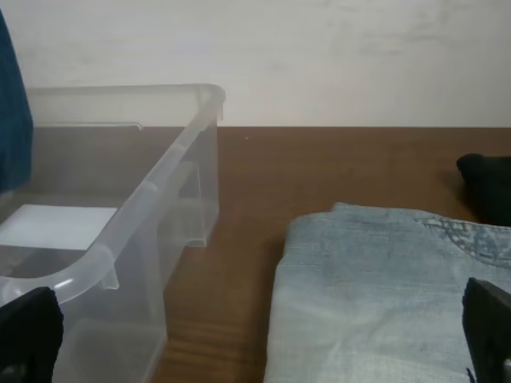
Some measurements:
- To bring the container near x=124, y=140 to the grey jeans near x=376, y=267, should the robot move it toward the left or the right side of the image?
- Right.
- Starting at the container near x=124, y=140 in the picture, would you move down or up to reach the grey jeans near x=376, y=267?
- Down.
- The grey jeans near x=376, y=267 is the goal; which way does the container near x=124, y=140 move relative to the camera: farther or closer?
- Closer.
